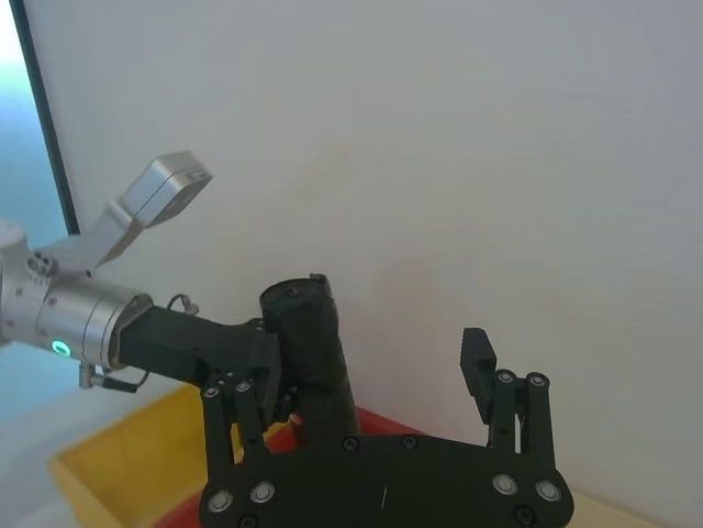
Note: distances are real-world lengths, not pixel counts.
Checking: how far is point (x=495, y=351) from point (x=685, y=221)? 6.7 inches
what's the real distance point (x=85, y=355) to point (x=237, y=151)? 12.1 inches
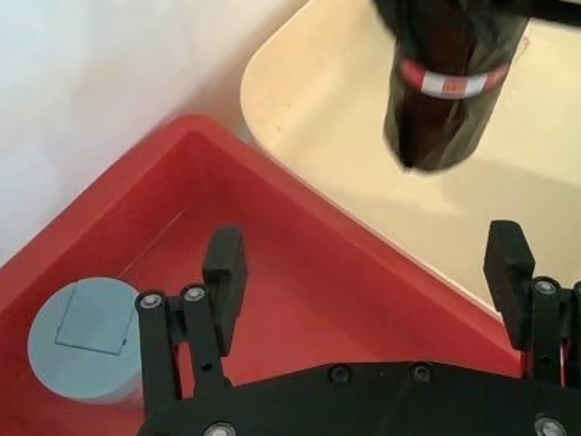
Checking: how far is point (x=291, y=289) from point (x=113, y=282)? 4.8 inches
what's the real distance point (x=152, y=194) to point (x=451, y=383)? 9.2 inches
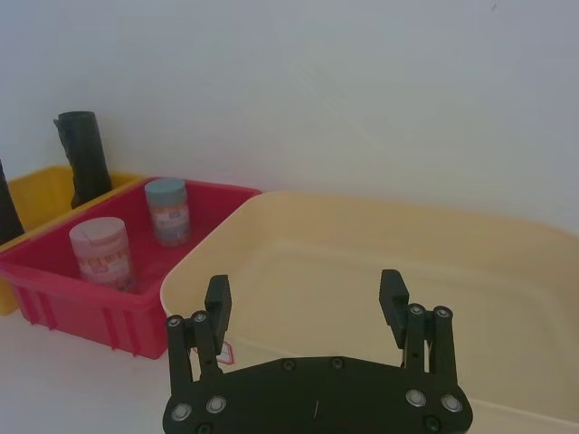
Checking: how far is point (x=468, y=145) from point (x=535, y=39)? 4.3 inches
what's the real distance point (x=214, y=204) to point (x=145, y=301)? 9.2 inches
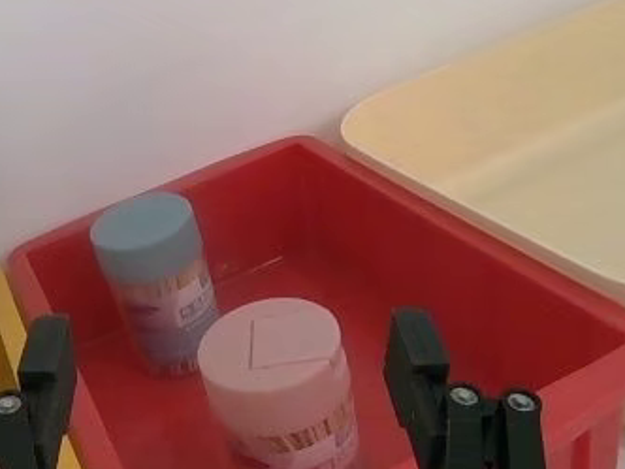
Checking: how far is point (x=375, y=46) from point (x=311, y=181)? 3.7 inches
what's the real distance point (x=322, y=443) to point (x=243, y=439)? 1.1 inches
